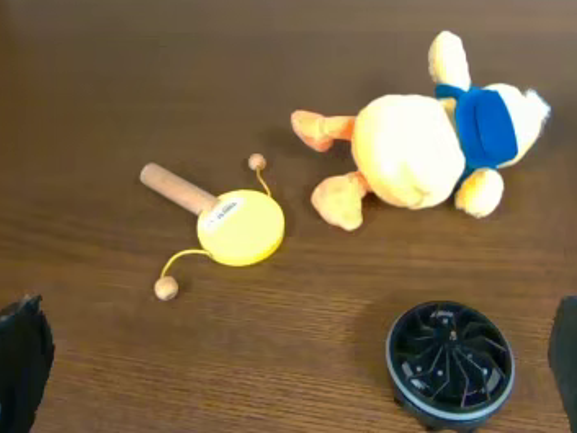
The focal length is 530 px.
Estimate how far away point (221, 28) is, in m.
0.520
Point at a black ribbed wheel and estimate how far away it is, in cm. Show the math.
Position in the image: (450, 357)
Edges: (388, 366), (512, 366)
Span in the image = 512 - 388 = 124 px
True span ~ 5.0 cm
Distance = focal length * true span / span in the image = 530 * 5.0 / 124 = 21.4 cm
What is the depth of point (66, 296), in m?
0.289
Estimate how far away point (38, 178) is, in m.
0.368
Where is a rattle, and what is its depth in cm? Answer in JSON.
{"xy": [242, 214], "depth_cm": 30.8}
